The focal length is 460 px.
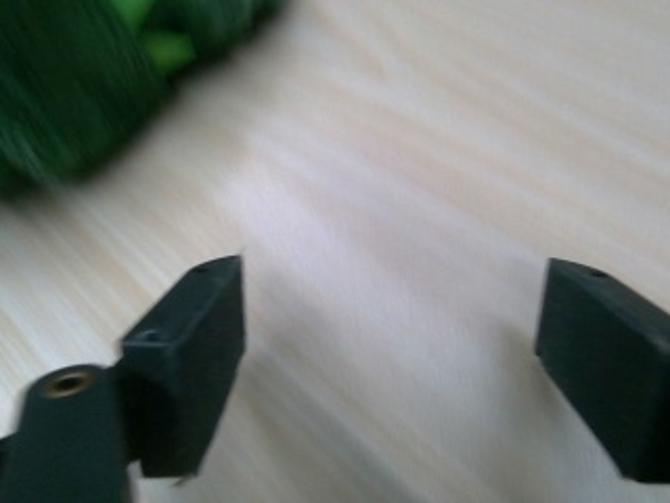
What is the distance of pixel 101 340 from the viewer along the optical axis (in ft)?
0.373

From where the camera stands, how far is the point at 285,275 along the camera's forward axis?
0.121 metres

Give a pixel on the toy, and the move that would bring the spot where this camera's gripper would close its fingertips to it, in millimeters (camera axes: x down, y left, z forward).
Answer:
[17, 86], offset (-46, 89, -1)

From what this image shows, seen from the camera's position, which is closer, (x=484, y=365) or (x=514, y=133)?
(x=484, y=365)

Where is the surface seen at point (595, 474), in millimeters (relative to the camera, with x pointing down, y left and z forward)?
(47, -56, 95)

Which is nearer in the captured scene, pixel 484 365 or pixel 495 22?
pixel 484 365

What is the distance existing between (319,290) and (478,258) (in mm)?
43

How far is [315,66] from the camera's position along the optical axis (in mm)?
161

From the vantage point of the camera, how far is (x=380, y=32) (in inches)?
6.66

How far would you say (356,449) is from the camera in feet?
0.326

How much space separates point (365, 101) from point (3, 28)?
0.319 ft

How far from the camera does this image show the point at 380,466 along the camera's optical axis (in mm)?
98

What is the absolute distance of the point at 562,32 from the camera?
166 millimetres

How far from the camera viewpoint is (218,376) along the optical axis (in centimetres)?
7.8

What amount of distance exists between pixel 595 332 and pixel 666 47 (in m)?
0.145

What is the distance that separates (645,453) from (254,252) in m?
0.095

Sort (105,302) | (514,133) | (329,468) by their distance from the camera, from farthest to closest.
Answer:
(514,133), (105,302), (329,468)

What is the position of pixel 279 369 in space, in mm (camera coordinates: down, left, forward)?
(28, 13, 109)
